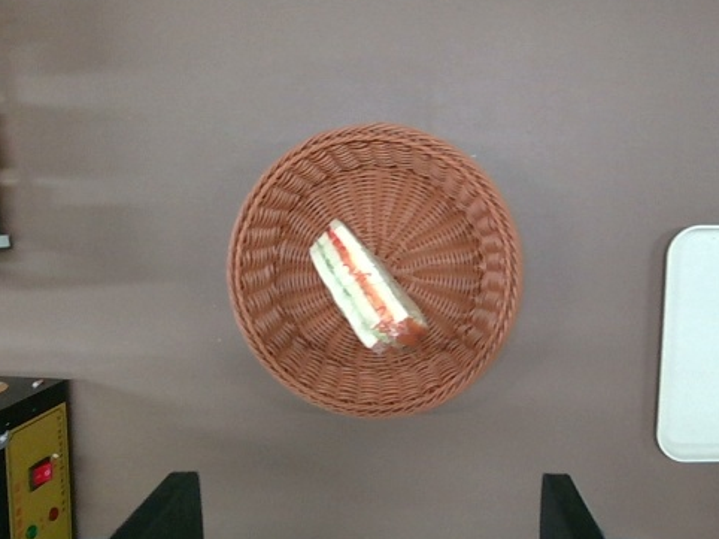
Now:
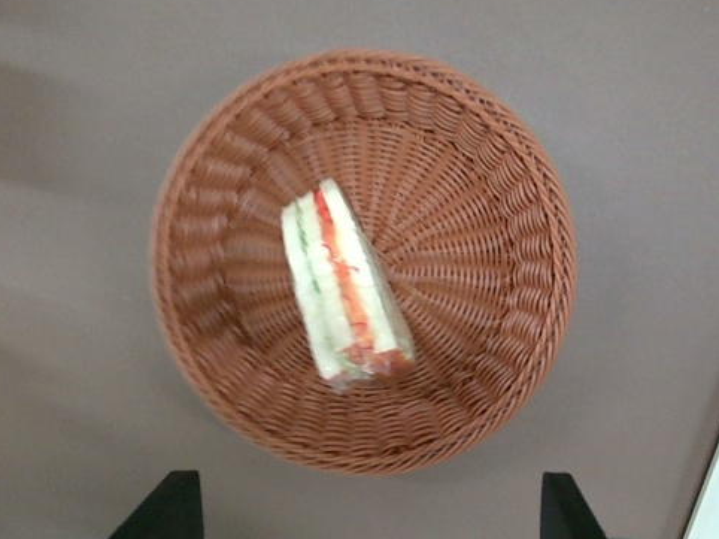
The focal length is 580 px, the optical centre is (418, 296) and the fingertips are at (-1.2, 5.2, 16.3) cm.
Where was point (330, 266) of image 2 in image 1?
[352, 277]
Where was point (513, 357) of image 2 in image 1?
[494, 304]
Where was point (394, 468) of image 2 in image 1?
[433, 401]
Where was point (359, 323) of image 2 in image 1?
[381, 307]
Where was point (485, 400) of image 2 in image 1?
[483, 339]
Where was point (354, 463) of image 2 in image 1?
[406, 406]
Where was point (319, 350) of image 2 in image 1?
[360, 331]
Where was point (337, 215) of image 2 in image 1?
[347, 242]
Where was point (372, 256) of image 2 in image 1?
[377, 262]
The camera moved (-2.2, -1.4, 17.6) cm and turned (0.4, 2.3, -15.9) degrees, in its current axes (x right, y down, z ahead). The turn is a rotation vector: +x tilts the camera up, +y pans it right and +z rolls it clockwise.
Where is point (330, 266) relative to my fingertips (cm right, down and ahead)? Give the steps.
In image 1: (352, 277)
Lens distortion: small
With the camera's turn undone = (352, 277) rotated by (-0.4, -2.3, 15.9) degrees = (336, 260)
Disparity in x = 336 - 330 = 6 px, too small to triangulate
Depth ≈ 36.3 cm
Right of the camera = (x - centre x) · depth / focal length = (330 - 418) · 36.3 / 580 = -5.5 cm
Down from the camera = (y - centre y) · depth / focal length = (266 - 296) · 36.3 / 580 = -1.9 cm
Offset = (right, down, depth) - fingertips = (-5.5, -1.9, 36.3) - (-1.2, 5.2, 16.3) = (-4.3, -7.1, 20.0) cm
Between the fingers? no
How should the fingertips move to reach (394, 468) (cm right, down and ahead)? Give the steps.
In image 1: (433, 401)
Lens distortion: small
With the camera's turn undone = (433, 401) rotated by (-0.4, -2.3, 15.9) degrees = (380, 402)
Disparity in y = 402 - 468 = -66 px
Pixels from centre = 402 - 296 = 106 px
Depth = (focal length · move down - pixels from centre · move ahead) / disparity = (580 · (-1.4) - 106 · 17.6) / (-66) = (-812 - 1865.6) / (-66) = -2677.6 / (-66) = 40.6 cm
Right of the camera = (x - centre x) · depth / focal length = (394 - 418) · 40.6 / 580 = -1.7 cm
Down from the camera = (y - centre y) · depth / focal length = (468 - 296) · 40.6 / 580 = 12.0 cm
Offset = (right, down, depth) - fingertips = (-1.7, 12.0, 40.6) - (-1.2, 5.2, 16.3) = (-0.5, 6.8, 24.3) cm
Between the fingers? no
